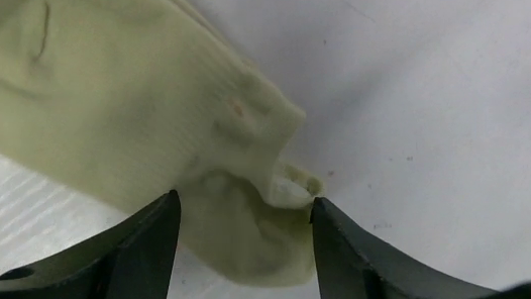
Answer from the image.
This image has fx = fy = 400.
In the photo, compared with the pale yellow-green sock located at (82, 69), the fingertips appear lower.
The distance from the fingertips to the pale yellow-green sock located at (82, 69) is 7.3 cm.
